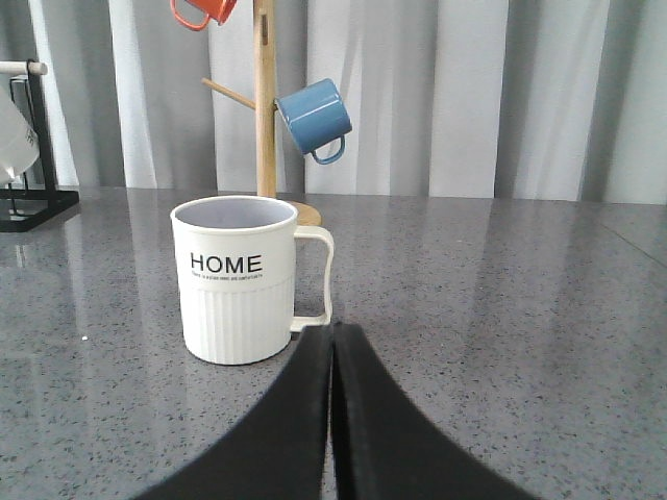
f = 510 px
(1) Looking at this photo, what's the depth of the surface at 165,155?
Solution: roughly 28.4 in
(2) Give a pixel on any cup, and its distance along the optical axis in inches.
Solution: 237,279, 11.8 in
